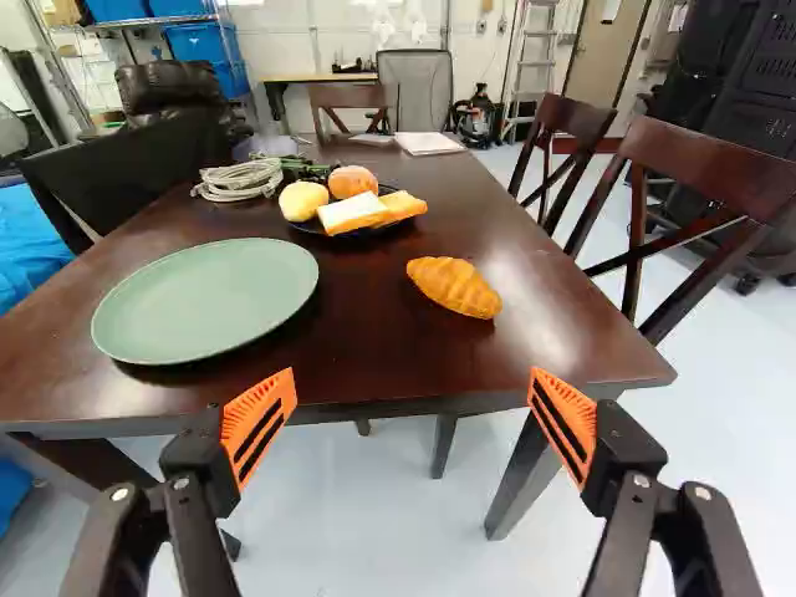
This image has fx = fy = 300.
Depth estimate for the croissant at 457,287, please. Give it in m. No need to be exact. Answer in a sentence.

The croissant at 457,287 appears at a camera distance of 0.35 m.

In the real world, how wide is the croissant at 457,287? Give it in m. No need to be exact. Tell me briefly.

The true width of the croissant at 457,287 is 0.07 m.

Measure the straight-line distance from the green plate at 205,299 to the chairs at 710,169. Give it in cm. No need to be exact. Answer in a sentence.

In the real scene, the green plate at 205,299 and the chairs at 710,169 are separated by 81 cm, point to point.

